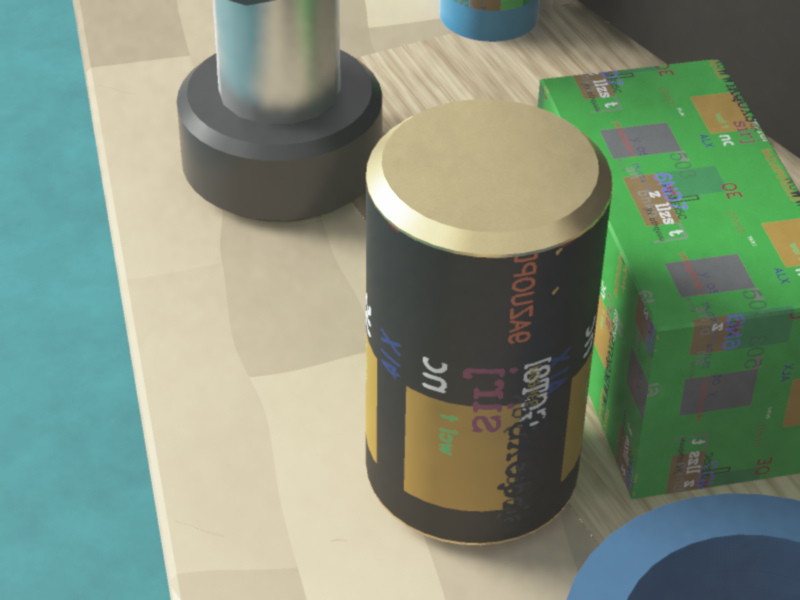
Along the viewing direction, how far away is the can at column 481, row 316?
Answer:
I'd estimate 0.468 m.
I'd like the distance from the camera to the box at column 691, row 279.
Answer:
I'd estimate 0.517 m.
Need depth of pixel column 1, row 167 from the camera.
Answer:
Somewhere near 1.855 m.
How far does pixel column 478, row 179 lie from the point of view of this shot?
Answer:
The depth is 0.470 m.
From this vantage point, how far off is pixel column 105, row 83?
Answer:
Estimated at 0.710 m.
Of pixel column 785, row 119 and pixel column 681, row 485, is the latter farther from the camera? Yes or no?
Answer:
No.
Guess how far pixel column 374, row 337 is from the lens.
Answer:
Looks like 0.501 m.
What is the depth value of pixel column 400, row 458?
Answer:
Approximately 0.518 m.
